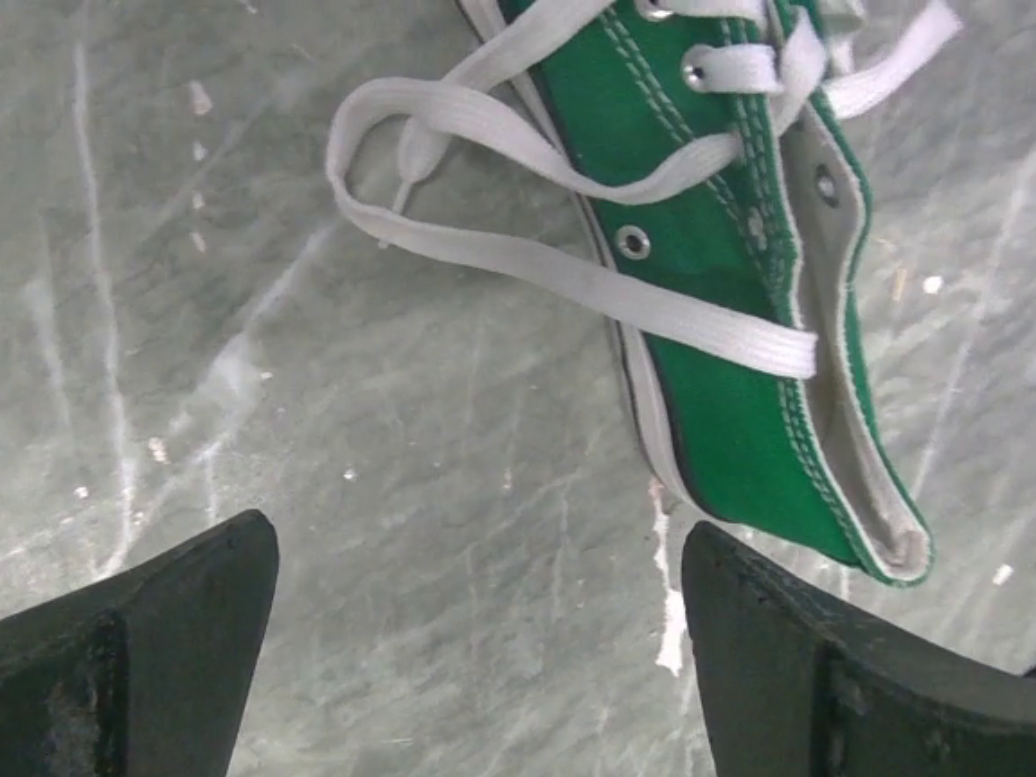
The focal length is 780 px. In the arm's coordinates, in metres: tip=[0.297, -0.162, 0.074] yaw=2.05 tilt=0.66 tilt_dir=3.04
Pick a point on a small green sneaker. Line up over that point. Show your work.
Small green sneaker: at (687, 94)
Going straight down, the gripper lands at: (385, 418)
Offset right in the image ~ 0.056 m
Offset up in the image ~ 0.080 m
Image right, in the arm's axes = (cos(yaw), sin(yaw)) = (cos(2.05), sin(2.05)) = (-0.461, 0.887)
Image up, in the arm's axes = (-sin(yaw), cos(yaw)) = (-0.887, -0.461)
Move = offset right * image right + offset up * image up = 0.056 * (-0.461, 0.887) + 0.080 * (-0.887, -0.461) = (-0.097, 0.013) m
Target = tip + move = (0.297, -0.162) + (-0.097, 0.013) = (0.200, -0.149) m
Length of the move = sqrt((-0.097)**2 + 0.013**2) = 0.098 m
Lined up before the move (within 0.02 m)? 0.098 >= 0.02, so no
